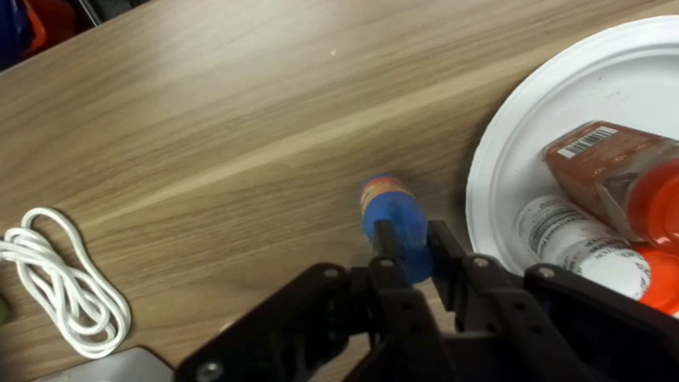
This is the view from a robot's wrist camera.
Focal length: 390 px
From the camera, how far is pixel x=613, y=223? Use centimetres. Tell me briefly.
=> Pixel x=613, y=223 has a depth from the camera of 20.6 cm.
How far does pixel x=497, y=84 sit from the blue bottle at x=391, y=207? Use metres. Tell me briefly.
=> The distance separating the blue bottle at x=391, y=207 and pixel x=497, y=84 is roughly 0.136 m.
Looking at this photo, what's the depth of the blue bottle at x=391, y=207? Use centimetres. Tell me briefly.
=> Seen from the camera, the blue bottle at x=391, y=207 lies at a depth of 18.4 cm.
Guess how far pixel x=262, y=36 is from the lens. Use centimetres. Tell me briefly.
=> Pixel x=262, y=36 has a depth from the camera of 26.2 cm.
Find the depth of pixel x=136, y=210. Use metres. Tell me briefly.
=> Relative to the camera, pixel x=136, y=210 sits at a depth of 0.313 m.
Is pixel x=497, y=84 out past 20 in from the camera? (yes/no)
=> No.
